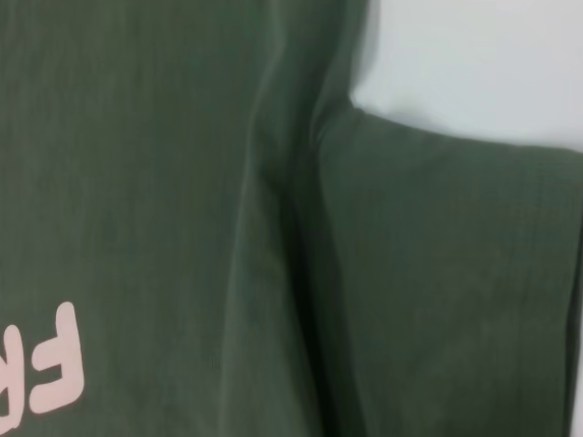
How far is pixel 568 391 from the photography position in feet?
0.61

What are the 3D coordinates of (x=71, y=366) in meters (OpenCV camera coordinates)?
(-0.100, 0.067, 0.284)

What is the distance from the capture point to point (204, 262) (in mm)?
260

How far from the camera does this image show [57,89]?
1.080ft

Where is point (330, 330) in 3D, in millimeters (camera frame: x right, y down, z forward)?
(14, 41, 222)

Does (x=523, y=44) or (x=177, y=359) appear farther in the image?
(x=177, y=359)

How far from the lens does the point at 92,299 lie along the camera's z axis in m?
0.29

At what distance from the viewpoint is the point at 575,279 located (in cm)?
19.1

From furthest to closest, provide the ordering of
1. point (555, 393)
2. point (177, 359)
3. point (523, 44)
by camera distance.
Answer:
1. point (177, 359)
2. point (523, 44)
3. point (555, 393)

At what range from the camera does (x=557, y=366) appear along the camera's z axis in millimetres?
187

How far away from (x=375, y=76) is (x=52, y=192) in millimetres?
175

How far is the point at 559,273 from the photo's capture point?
0.626ft

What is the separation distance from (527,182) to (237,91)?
130 mm

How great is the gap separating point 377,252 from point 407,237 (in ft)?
0.04

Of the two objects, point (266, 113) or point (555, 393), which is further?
point (266, 113)

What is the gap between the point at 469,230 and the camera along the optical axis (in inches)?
8.16

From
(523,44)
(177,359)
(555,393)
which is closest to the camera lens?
(555,393)

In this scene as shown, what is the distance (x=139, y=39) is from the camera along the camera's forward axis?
307 mm

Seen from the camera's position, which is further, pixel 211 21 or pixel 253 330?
pixel 211 21

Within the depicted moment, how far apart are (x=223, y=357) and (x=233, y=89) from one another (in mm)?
117

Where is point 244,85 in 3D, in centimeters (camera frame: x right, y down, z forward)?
(-2.1, -5.8, 27.0)

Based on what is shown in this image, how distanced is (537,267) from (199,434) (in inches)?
5.61

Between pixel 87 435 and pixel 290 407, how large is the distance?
0.11 meters
